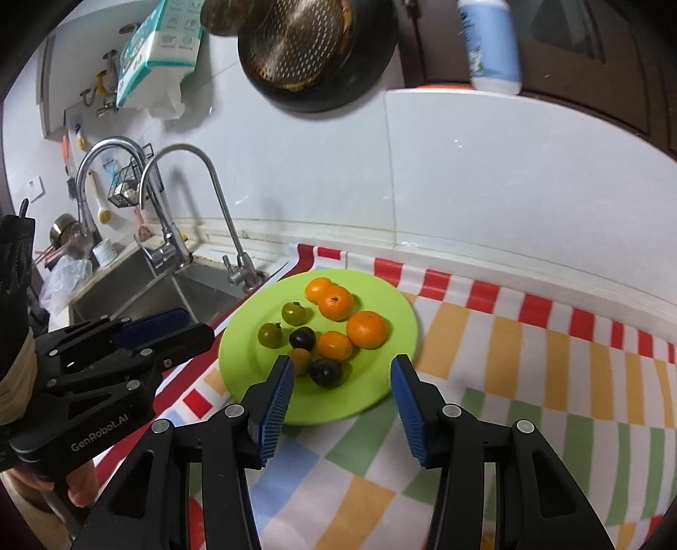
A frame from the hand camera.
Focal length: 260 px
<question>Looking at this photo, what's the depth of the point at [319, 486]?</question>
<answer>Looking through the camera, the point at [319, 486] is about 16.2 centimetres away.</answer>
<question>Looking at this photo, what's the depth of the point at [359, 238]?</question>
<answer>Looking through the camera, the point at [359, 238] is about 36.6 centimetres away.</answer>
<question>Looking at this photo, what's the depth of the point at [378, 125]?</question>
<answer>Looking through the camera, the point at [378, 125] is about 25.6 centimetres away.</answer>
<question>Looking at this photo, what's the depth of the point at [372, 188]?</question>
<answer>Looking through the camera, the point at [372, 188] is about 31.4 centimetres away.</answer>
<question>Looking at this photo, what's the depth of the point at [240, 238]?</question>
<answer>Looking through the camera, the point at [240, 238] is about 49.9 centimetres away.</answer>
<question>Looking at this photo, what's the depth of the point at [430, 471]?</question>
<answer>Looking through the camera, the point at [430, 471] is about 15.8 centimetres away.</answer>
